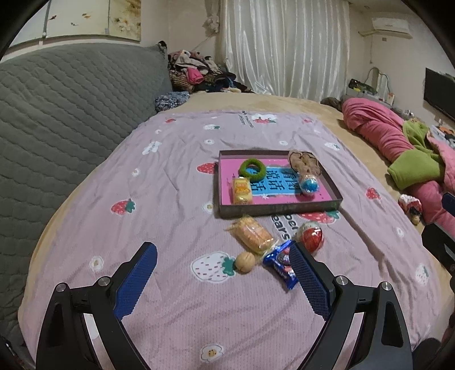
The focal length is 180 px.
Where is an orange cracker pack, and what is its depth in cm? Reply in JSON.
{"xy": [252, 234], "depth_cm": 30.3}
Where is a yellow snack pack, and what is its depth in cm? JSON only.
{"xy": [242, 189], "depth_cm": 38.9}
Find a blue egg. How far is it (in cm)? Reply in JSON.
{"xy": [309, 183], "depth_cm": 38.2}
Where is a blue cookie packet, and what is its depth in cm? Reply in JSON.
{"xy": [280, 264], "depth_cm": 25.8}
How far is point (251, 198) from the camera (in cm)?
37.8
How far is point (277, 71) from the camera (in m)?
2.041
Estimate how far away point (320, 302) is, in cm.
6.4
